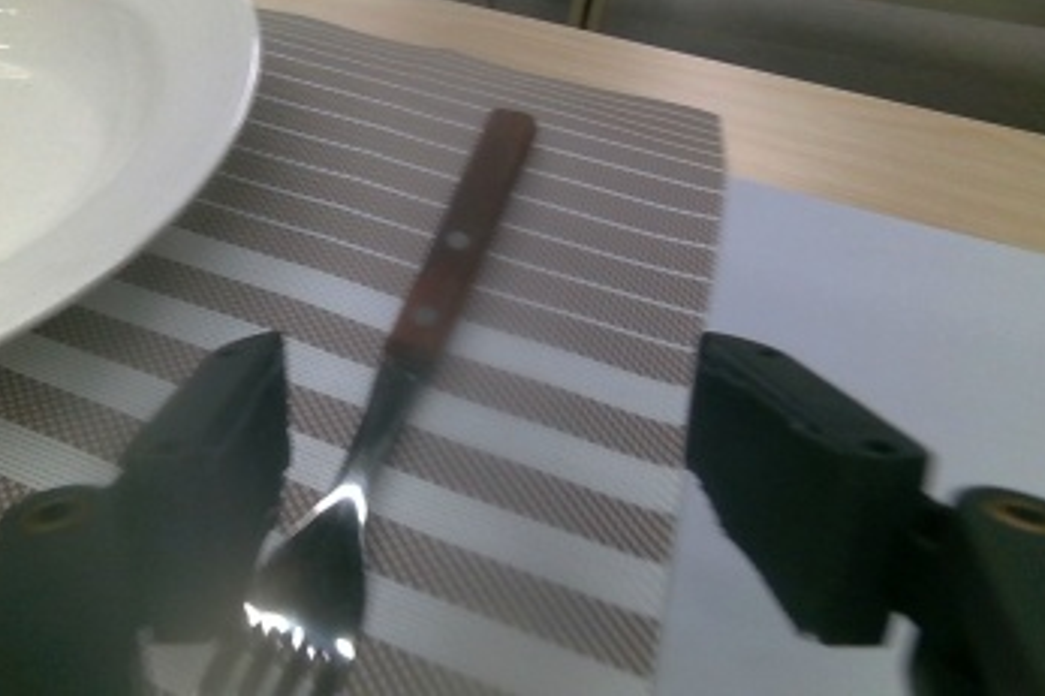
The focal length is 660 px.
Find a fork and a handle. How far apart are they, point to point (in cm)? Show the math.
Fork: pixel (290, 655), depth: about 12.0 cm
Handle: pixel (441, 284), depth: about 16.8 cm
Gap in the image plane: about 7.7 cm
Depth gap = 16.8 - 12.0 = 4.8 cm
Total distance = sqrt(gap in the image plane^2 + depth gap^2) = sqrt(7.7^2 + 4.8^2) = 9.1 cm
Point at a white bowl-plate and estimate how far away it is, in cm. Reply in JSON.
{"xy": [19, 100], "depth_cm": 20.0}
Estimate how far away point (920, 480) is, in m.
0.07
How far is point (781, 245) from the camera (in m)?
0.18
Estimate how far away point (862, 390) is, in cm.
15.7
